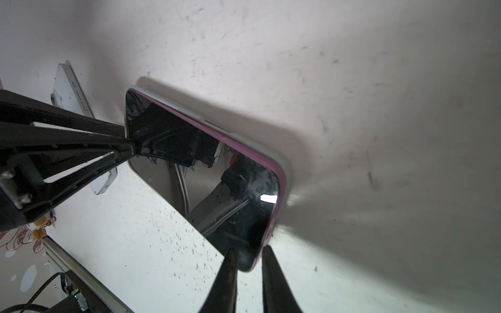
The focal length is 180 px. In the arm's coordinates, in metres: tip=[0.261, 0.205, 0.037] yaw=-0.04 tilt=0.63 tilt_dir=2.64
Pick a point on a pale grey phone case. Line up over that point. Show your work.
Pale grey phone case: pixel (287, 173)
Going straight down, the gripper lands at: (258, 241)
Offset right in the image ≈ 0.013 m
Offset up in the image ≈ 0.039 m
Image right, in the arm's axes = (cos(yaw), sin(yaw)) = (cos(-0.04), sin(-0.04)) = (0.999, -0.040)
Image up, in the arm's axes = (-sin(yaw), cos(yaw)) = (0.040, 0.999)
Move = offset right × image right + offset up × image up = 0.013 × (0.999, -0.040) + 0.039 × (0.040, 0.999) = (0.015, 0.038) m
Goal = tip + move = (0.261, 0.205) + (0.015, 0.038) = (0.276, 0.243) m
Length of the move = √(0.015² + 0.038²) = 0.041 m
Lined up before the move (within 0.02 m)? 0.041 ≥ 0.02, so no
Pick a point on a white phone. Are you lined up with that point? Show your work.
White phone: pixel (68, 89)
Going straight down, the gripper lands at: (258, 241)
Offset right in the image ≈ -0.251 m
Offset up in the image ≈ 0.096 m
Image right, in the arm's axes = (cos(yaw), sin(yaw)) = (cos(-0.04), sin(-0.04)) = (0.999, -0.040)
Image up, in the arm's axes = (-sin(yaw), cos(yaw)) = (0.040, 0.999)
Move = offset right × image right + offset up × image up = -0.251 × (0.999, -0.040) + 0.096 × (0.040, 0.999) = (-0.247, 0.106) m
Goal = tip + move = (0.261, 0.205) + (-0.247, 0.106) = (0.014, 0.311) m
Length of the move = √((-0.247)² + 0.106²) = 0.269 m
Lined up (within 0.02 m)? 0.269 ≥ 0.02, so no
